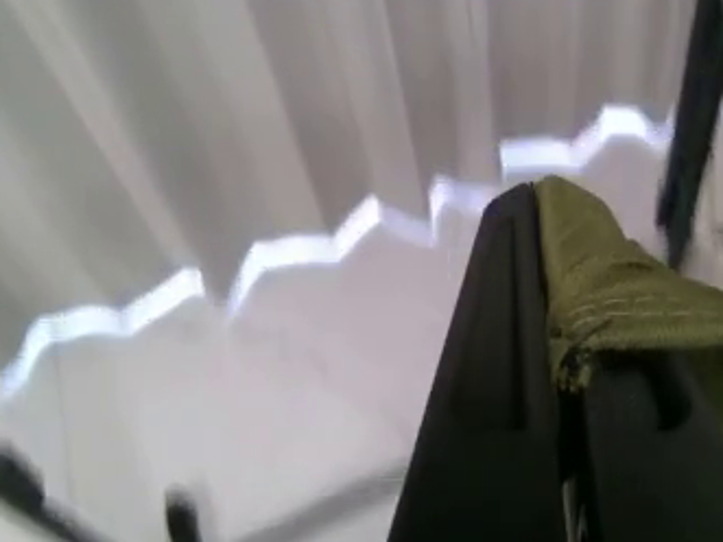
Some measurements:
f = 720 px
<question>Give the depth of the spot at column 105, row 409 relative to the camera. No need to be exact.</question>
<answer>about 134 centimeters</answer>
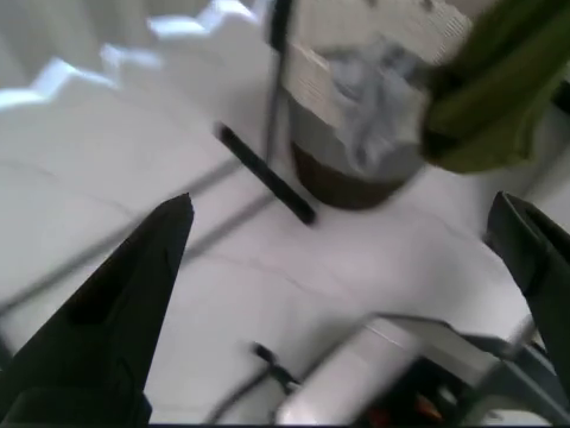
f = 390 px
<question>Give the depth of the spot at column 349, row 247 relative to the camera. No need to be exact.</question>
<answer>about 104 centimeters</answer>
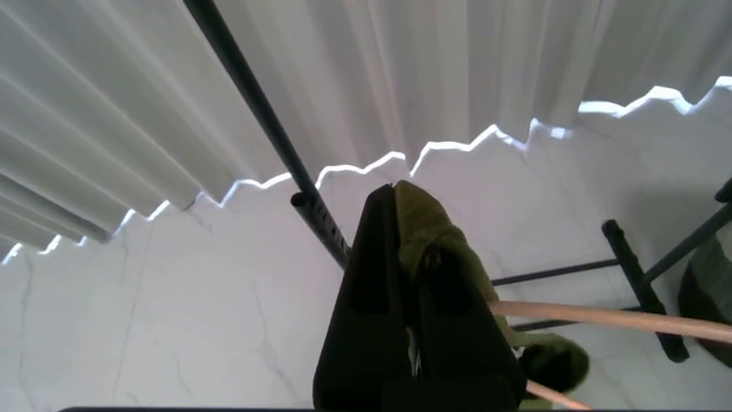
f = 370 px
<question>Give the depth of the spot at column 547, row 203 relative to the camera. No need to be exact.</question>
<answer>about 124 centimeters</answer>
